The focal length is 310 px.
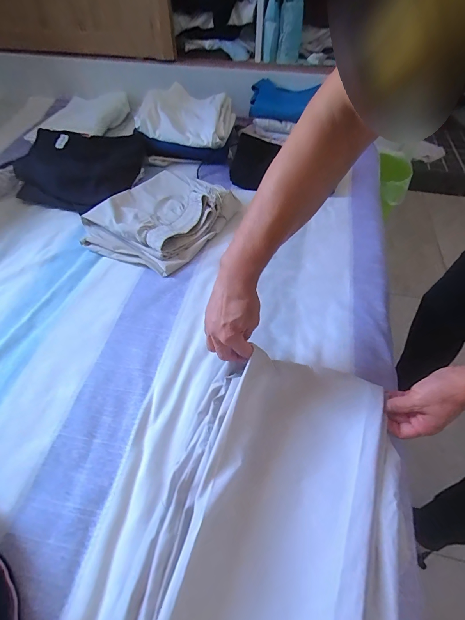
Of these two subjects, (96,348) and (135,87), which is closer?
(96,348)

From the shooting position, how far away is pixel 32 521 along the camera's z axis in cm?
36.2

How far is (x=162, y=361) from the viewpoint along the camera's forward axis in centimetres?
49.0

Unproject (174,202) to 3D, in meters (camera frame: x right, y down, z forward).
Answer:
(-0.133, -0.249, 0.705)

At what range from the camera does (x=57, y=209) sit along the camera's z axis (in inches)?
28.74

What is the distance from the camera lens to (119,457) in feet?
1.320

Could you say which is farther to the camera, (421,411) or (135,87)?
(135,87)

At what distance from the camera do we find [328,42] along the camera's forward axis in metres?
0.935

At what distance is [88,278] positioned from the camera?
599 mm

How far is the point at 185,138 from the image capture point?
783 millimetres

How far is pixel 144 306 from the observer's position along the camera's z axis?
22.17 inches

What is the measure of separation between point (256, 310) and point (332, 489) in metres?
0.229

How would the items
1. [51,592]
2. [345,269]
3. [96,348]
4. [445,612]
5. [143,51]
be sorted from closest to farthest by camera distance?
[51,592] < [96,348] < [345,269] < [445,612] < [143,51]

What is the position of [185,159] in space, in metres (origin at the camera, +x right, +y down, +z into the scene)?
(-0.125, -0.402, 0.818)

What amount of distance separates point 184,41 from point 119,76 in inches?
8.37

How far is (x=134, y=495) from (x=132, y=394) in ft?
0.435

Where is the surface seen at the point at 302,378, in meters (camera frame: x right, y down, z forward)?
(0.102, 0.100, 0.446)

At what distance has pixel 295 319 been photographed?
0.540 meters

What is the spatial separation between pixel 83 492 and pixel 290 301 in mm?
422

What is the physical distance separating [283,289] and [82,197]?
52.9 cm

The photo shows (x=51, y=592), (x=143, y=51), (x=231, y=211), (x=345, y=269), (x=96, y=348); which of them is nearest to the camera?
(x=51, y=592)

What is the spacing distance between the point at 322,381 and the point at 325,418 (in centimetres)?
5.8

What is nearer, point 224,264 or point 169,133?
point 224,264
